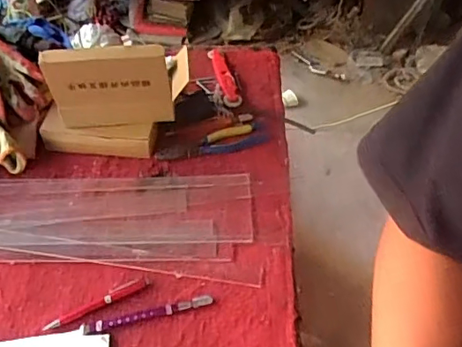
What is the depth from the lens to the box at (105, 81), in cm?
81.1
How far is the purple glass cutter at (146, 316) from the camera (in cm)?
66.3
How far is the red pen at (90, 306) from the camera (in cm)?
67.6
